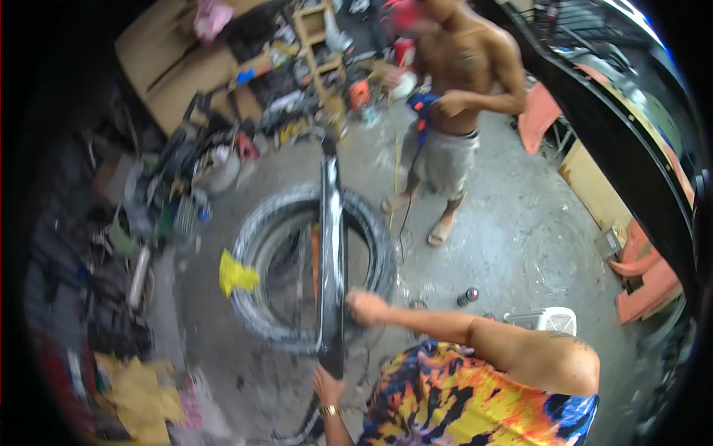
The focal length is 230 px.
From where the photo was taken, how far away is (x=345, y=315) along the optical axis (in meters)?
0.64

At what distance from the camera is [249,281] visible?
81.2 cm

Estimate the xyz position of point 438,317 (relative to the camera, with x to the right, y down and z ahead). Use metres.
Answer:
(0.150, 0.180, 0.417)

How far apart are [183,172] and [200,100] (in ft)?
3.18

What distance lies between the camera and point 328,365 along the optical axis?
0.59 m

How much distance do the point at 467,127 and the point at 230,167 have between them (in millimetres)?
2464

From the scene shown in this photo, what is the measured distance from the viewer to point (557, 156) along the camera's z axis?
5.592 feet

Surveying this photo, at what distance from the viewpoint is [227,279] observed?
2.429 ft

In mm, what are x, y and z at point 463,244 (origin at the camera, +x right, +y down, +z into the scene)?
(726, 121, 1555)

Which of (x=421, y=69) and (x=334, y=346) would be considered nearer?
(x=334, y=346)

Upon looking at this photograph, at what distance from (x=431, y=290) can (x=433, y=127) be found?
1.02 metres

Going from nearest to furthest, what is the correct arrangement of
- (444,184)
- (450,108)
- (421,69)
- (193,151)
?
(450,108), (421,69), (444,184), (193,151)

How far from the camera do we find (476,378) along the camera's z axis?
0.20 metres

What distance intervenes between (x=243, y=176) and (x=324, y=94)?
4.709ft

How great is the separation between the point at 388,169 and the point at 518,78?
59.70 inches

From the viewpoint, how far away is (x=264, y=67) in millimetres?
1589

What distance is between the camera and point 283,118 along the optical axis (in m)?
2.43

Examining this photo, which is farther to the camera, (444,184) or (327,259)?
(444,184)

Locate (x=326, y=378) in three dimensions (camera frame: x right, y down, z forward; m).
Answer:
(-0.112, 0.442, 0.559)

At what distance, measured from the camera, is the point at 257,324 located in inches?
26.92

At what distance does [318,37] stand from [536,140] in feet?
9.26

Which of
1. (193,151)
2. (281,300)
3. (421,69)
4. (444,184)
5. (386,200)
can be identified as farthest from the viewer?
(193,151)

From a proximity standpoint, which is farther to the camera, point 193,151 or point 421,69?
point 193,151
